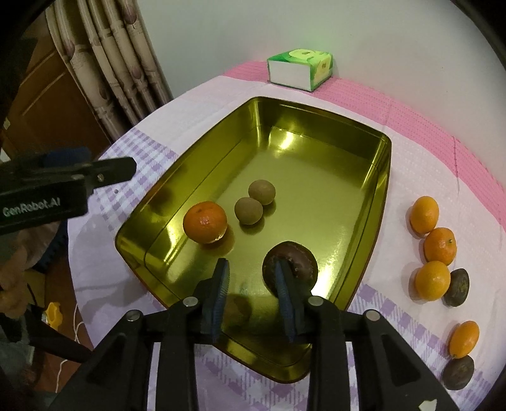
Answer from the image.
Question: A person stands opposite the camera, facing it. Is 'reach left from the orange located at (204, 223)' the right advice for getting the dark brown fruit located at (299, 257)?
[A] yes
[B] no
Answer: A

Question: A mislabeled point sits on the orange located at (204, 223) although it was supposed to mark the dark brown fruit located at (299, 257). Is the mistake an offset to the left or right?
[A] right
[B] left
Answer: B

